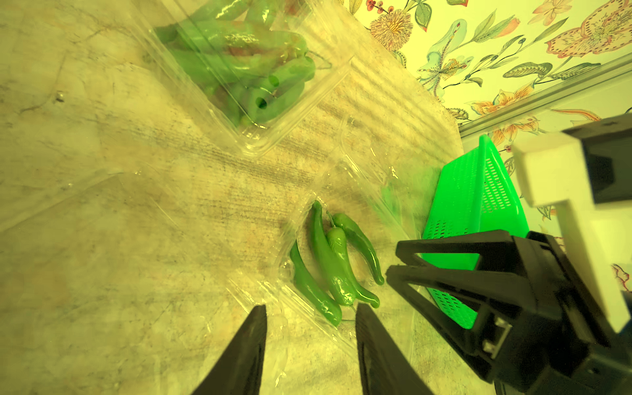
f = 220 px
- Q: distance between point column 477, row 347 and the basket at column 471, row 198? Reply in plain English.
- Point column 477, row 347 and the basket at column 471, row 198 sit about 25.9 cm from each other.
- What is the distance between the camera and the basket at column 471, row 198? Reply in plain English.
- The basket at column 471, row 198 is at a depth of 33.6 cm.
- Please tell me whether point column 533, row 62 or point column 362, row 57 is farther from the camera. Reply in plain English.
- Ranking point column 533, row 62 and point column 362, row 57 by depth, the farther comes out as point column 533, row 62.
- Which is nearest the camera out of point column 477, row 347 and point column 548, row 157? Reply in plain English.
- Between point column 477, row 347 and point column 548, row 157, the lens is nearest to point column 548, row 157.
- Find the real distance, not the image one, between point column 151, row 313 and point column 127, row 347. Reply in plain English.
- Straight-line distance, point column 151, row 313 to point column 127, row 347: 1.8 cm.
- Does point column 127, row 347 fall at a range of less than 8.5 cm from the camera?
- No
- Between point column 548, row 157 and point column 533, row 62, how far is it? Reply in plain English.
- The Euclidean distance from point column 533, row 62 to point column 548, row 157 measures 63.6 cm.
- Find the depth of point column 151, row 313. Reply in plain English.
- From where the picture was taken, point column 151, row 313 is about 14.1 cm away.
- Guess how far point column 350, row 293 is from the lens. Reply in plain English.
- Seen from the camera, point column 350, row 293 lies at a depth of 21.0 cm.
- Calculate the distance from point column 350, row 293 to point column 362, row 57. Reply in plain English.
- The vector from point column 350, row 293 to point column 362, row 57 has a length of 37.6 cm.
